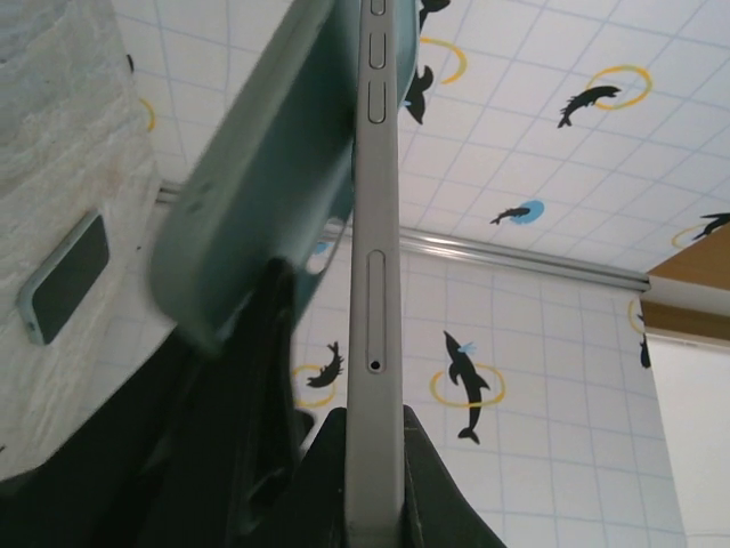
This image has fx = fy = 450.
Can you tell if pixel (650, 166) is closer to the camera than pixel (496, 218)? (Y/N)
Y
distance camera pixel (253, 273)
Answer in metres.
around 0.112m
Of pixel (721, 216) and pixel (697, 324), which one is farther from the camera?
pixel (697, 324)
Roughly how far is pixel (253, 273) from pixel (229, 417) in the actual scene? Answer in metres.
around 0.035m
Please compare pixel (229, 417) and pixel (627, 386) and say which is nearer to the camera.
pixel (229, 417)
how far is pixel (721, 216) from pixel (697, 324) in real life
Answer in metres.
around 0.744m
